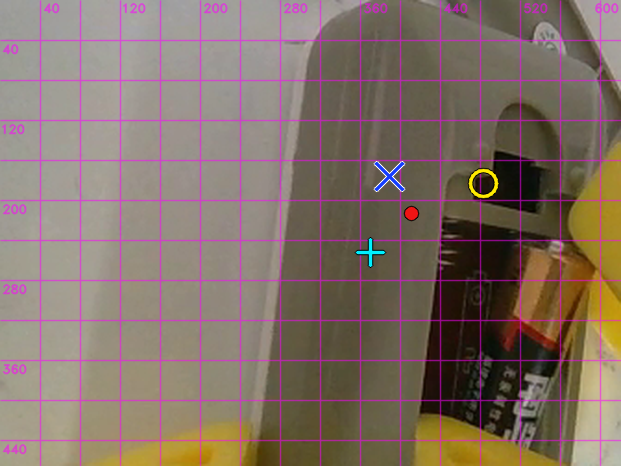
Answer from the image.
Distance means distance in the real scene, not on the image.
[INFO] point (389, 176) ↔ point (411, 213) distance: 0.5 centimetres
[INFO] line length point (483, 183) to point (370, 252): 2.0 centimetres
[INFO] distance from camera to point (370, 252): 8.5 centimetres
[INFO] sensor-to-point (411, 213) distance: 8.5 centimetres
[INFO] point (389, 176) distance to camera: 8.5 centimetres
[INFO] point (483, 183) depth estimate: 9.4 centimetres
